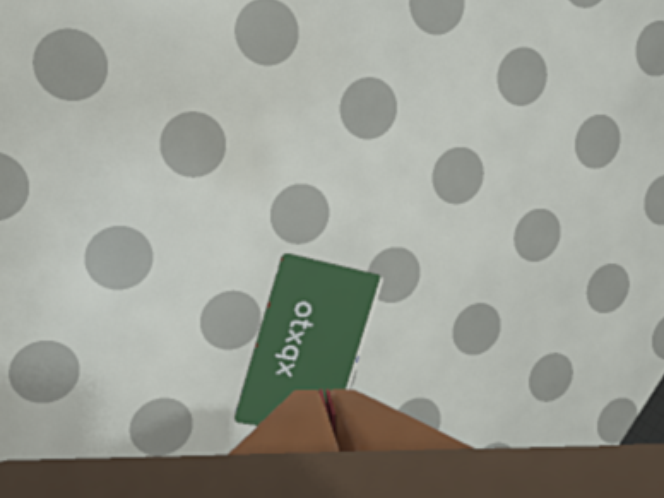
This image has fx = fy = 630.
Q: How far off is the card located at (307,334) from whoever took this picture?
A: approximately 30.8 cm
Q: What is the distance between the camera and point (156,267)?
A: approximately 27.7 cm
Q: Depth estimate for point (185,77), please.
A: approximately 26.1 cm
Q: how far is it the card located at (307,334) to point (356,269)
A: approximately 4.0 cm
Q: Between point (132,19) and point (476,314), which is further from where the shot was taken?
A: point (476,314)
